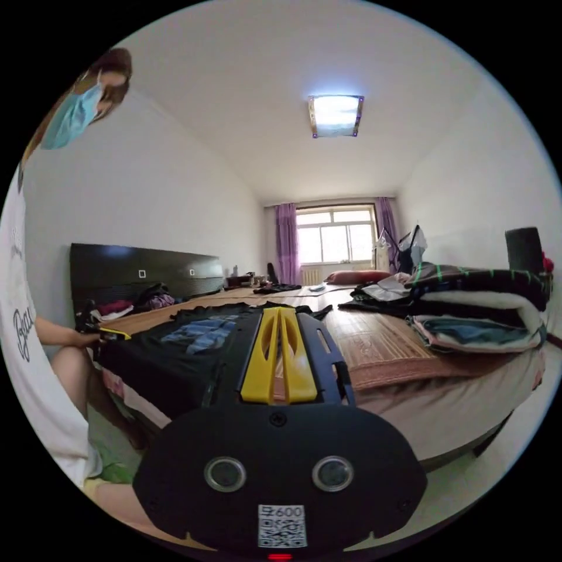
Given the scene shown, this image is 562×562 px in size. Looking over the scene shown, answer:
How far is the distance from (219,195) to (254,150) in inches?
51.59

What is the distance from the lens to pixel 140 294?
1.293 metres

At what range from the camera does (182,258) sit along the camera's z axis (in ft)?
7.082

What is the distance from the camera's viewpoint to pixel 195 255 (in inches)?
95.34

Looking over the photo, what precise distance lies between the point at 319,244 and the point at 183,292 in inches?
188.75

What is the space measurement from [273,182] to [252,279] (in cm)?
313.7

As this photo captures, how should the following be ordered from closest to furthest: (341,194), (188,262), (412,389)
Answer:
(412,389), (188,262), (341,194)

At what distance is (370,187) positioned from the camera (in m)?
4.235

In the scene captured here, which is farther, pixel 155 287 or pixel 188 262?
pixel 188 262

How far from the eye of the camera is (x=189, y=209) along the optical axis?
7.675 feet

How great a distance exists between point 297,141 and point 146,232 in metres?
3.296

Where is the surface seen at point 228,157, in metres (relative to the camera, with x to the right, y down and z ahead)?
(-1.192, -3.042, 3.027)

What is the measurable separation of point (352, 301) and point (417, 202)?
16.150 ft

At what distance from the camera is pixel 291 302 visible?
1.269 m

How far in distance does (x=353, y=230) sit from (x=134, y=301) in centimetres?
618.8

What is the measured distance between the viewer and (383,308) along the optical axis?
66.8 centimetres

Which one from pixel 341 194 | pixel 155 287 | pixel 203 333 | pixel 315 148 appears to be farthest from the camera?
pixel 341 194

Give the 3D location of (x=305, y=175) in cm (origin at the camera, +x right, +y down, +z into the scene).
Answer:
(71.3, -310.5, 391.8)

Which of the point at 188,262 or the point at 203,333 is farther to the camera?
the point at 188,262

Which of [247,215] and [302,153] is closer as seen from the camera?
[302,153]

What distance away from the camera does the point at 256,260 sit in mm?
4805

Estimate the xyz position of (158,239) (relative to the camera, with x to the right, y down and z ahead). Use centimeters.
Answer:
(-161.3, -64.7, 179.7)

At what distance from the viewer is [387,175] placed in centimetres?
345.8
